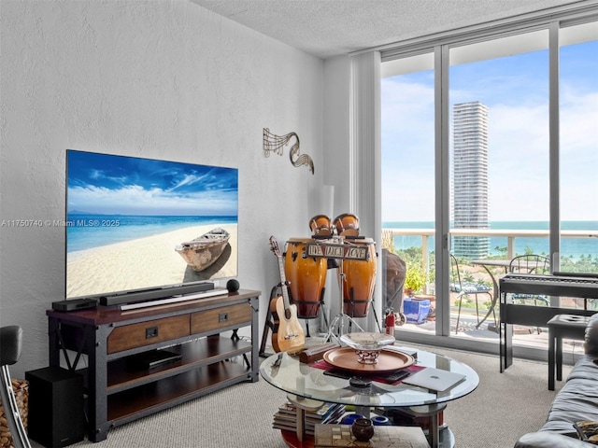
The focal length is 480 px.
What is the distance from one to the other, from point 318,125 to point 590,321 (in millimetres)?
3181

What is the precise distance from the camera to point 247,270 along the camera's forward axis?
13.4ft

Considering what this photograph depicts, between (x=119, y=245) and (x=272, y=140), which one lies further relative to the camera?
(x=272, y=140)

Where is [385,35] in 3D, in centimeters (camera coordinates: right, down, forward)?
(78, -170, 435)

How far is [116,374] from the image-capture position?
2.67 m

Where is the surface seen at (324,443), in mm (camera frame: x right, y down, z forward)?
(98, 841, 1853)

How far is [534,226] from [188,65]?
120 inches

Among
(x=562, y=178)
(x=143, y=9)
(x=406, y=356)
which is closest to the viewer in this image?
(x=406, y=356)

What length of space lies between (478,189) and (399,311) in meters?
1.38

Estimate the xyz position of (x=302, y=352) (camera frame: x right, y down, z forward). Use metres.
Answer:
(0.02, 0.62, 2.32)

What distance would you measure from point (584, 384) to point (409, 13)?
118 inches

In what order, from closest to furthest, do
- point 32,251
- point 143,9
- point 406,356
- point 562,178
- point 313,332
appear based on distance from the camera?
point 406,356, point 32,251, point 143,9, point 562,178, point 313,332

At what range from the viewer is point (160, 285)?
120 inches

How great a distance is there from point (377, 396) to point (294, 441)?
0.54m

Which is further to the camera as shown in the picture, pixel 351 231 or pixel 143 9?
pixel 351 231

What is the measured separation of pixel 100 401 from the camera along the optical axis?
2420 mm

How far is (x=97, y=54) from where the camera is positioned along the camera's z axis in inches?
117

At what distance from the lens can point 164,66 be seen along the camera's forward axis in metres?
3.40

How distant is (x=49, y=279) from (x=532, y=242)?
3583 millimetres

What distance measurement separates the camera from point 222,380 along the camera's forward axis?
10.3 feet

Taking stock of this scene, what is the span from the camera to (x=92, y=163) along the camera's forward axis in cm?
272

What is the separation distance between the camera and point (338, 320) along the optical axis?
4652 mm

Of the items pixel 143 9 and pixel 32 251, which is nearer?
pixel 32 251
